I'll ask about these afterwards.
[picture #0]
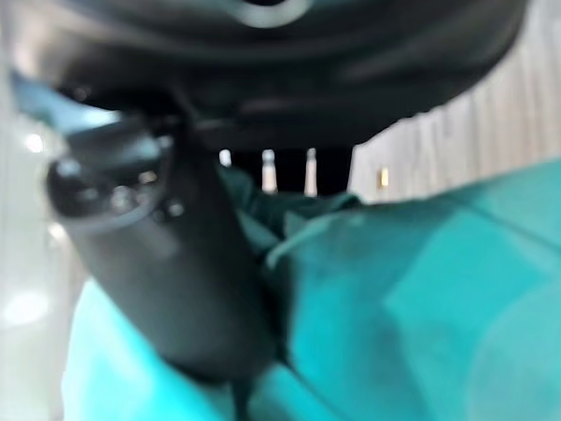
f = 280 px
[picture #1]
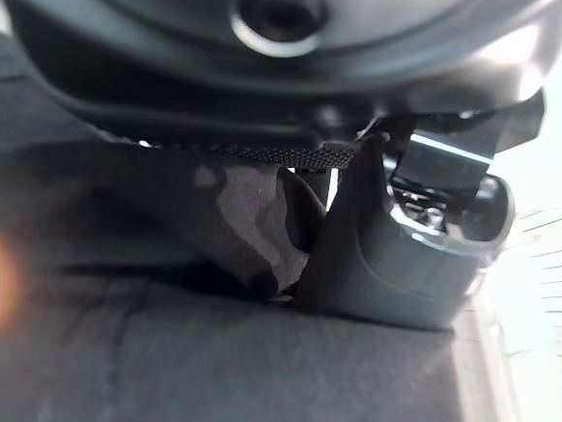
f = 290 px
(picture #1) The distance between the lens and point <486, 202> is 61 mm.
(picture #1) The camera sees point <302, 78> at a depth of 46 mm.
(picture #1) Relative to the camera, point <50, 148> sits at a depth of 68 mm.
